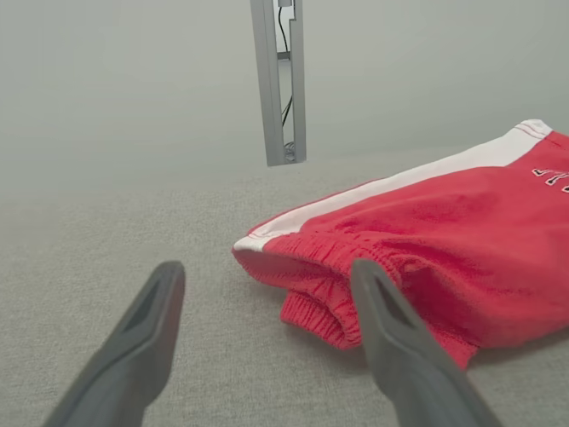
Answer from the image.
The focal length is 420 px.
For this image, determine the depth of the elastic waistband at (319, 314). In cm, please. About 18.8 cm from the camera.
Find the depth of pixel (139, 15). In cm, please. Roughly 59.9 cm.
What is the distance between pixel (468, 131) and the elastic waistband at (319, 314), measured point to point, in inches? Close to 26.3 in.
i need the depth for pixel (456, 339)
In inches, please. 7.2 in from the camera.
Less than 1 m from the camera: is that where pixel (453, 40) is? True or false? True
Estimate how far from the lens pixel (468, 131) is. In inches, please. Looks like 29.5 in.
